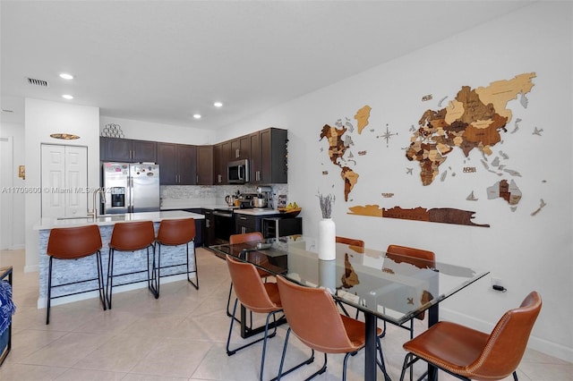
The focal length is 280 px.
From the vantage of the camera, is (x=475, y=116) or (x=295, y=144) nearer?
(x=475, y=116)

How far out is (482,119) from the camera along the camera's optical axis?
8.42 feet

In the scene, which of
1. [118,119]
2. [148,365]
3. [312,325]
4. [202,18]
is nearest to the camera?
[312,325]

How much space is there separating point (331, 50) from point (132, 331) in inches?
136

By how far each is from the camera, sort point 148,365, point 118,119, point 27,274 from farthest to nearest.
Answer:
point 118,119 → point 27,274 → point 148,365

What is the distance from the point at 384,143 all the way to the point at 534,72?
143cm

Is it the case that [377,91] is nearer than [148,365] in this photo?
No

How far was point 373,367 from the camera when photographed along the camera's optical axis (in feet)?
4.59

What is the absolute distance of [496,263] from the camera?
2.51m

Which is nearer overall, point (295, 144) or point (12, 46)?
point (12, 46)

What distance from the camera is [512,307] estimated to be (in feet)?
7.93

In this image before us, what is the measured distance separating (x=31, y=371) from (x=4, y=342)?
38 centimetres

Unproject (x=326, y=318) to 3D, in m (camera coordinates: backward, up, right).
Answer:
(-1.41, -0.64, 0.20)

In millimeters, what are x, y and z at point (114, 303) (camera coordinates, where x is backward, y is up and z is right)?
(-3213, -1297, -1974)

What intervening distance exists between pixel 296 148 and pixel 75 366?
3.72 m

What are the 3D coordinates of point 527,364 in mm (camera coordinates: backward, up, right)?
(-2125, -1319, 1828)

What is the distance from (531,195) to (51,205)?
6.39m

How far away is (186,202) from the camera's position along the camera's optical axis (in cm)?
675

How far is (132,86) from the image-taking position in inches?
158

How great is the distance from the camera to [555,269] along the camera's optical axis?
2.22 m

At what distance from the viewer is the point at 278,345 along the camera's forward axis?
237 centimetres

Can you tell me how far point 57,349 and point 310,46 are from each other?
3600 millimetres

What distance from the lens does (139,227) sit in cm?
323
